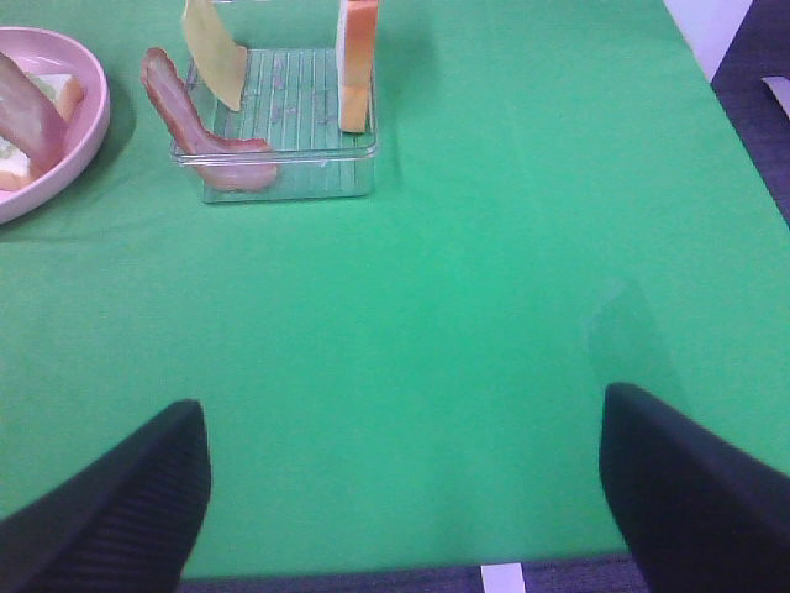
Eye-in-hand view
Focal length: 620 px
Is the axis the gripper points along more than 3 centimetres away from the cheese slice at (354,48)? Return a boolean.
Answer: True
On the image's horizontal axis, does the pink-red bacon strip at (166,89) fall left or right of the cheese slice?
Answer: Left
